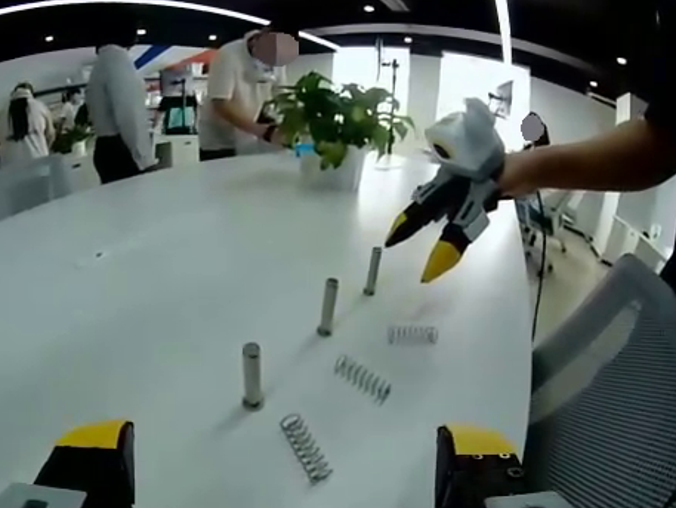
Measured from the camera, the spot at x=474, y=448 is 0.083 metres away.
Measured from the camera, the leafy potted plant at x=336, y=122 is 0.758 metres away.
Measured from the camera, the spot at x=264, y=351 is 0.263 metres away.
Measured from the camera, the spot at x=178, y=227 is 0.509 metres away.
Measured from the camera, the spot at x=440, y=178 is 0.364 metres away.
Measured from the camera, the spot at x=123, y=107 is 0.921 metres away.
